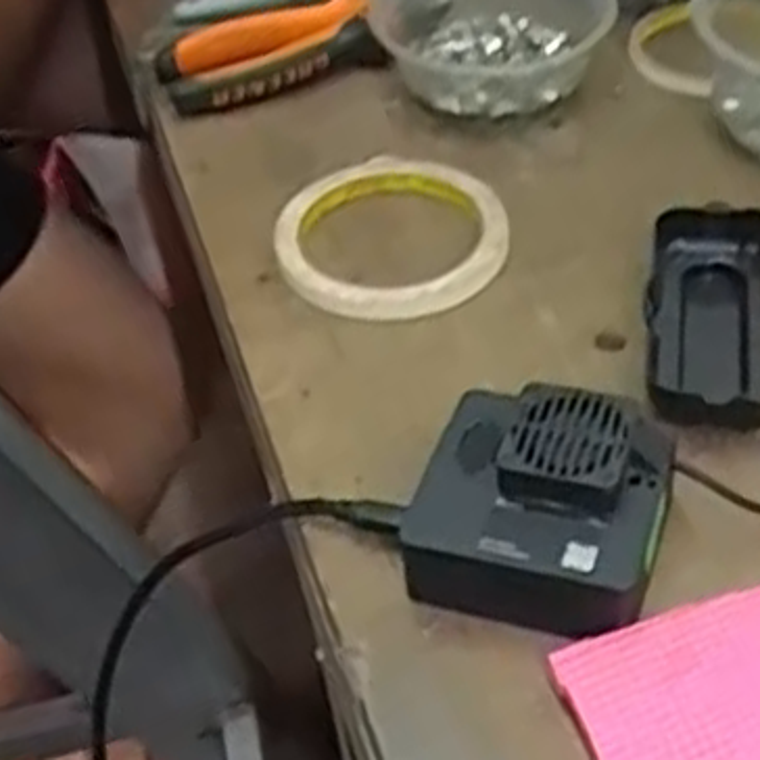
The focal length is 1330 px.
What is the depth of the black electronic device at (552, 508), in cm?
43.8
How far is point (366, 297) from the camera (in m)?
0.561
